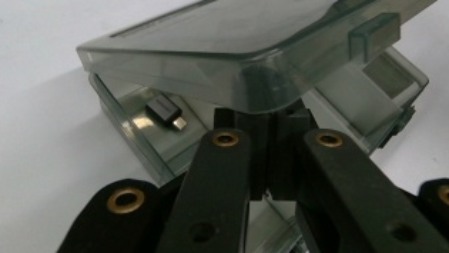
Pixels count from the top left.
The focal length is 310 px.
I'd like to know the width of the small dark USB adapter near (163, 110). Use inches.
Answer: Probably around 0.6 in.
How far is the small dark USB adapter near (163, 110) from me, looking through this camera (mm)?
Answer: Depth: 193 mm.
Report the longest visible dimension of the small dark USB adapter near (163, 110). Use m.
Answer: It's about 0.026 m long.
